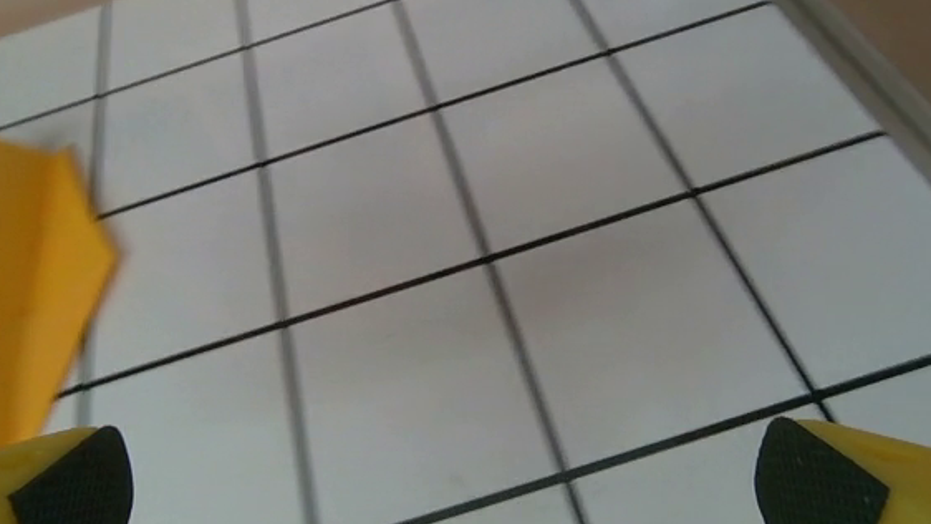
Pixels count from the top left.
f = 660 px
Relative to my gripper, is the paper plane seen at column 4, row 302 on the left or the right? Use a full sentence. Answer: The paper plane seen at column 4, row 302 is positioned to the gripper's left.
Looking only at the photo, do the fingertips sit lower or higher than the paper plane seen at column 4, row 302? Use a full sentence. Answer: In the photo, the fingertips appear lower than the paper plane seen at column 4, row 302.
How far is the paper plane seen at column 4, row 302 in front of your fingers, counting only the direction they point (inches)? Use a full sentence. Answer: The approach depth from the fingertips to the paper plane seen at column 4, row 302 is about 8.0 in.
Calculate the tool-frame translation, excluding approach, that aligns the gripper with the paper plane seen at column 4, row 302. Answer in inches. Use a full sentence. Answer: Aligning the claw with the paper plane seen at column 4, row 302 in the tool frame takes 8.5 in to the left and 4.3 in down.
